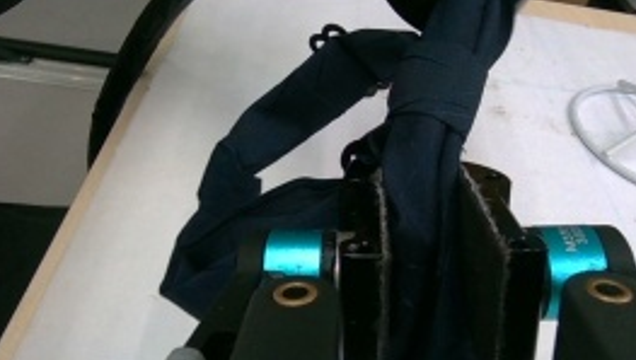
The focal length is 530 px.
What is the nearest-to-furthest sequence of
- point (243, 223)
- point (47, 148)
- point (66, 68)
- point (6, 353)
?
1. point (243, 223)
2. point (6, 353)
3. point (47, 148)
4. point (66, 68)

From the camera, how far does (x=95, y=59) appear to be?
60.15 inches

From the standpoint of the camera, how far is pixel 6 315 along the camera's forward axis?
367 millimetres

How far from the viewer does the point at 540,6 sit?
53.9 cm

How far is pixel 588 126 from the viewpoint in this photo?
1.233 feet

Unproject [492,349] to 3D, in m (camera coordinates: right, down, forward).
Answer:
(0.027, 0.026, 0.078)

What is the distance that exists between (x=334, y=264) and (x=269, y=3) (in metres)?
0.419

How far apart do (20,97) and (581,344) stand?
5.076 feet

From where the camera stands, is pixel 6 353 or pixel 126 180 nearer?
pixel 6 353

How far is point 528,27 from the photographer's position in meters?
0.493

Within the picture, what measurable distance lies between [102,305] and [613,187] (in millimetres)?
305

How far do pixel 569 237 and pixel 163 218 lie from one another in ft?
0.746

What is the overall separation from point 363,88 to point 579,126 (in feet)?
0.922

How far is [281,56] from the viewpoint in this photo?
15.77 inches

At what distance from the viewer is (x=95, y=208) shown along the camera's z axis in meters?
0.275

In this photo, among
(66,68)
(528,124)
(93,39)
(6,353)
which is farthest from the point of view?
(93,39)

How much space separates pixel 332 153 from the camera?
1.059ft

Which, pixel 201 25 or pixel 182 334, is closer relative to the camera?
pixel 182 334

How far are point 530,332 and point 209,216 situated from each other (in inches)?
3.54

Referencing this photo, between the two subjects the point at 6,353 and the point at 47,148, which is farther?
the point at 47,148

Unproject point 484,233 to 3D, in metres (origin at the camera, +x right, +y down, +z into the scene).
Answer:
(0.027, 0.008, 0.081)

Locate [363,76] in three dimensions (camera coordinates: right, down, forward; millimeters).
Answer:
(13, -29, 147)

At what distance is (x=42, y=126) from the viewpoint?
1312 mm
